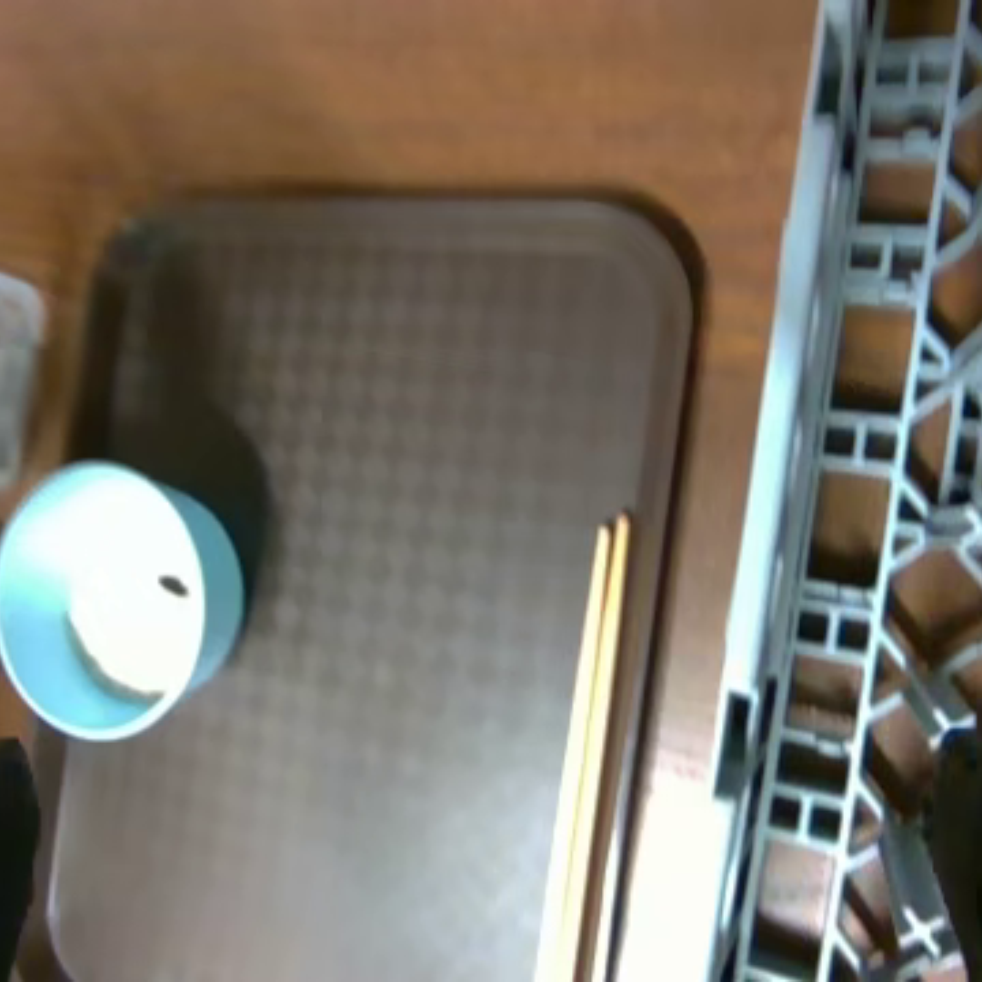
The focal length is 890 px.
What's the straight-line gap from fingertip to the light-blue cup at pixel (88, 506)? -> 37.0 centimeters
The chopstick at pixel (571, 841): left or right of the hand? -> Right
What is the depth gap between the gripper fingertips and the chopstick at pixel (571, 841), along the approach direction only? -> 19.0 centimeters
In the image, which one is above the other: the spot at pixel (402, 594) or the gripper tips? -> The spot at pixel (402, 594)
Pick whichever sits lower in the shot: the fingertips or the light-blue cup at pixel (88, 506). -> The fingertips
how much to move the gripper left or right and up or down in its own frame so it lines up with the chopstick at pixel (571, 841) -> Right: 3.2 centimeters, down: 20.3 centimeters
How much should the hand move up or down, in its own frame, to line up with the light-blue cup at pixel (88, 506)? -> Down: 10.8 centimeters
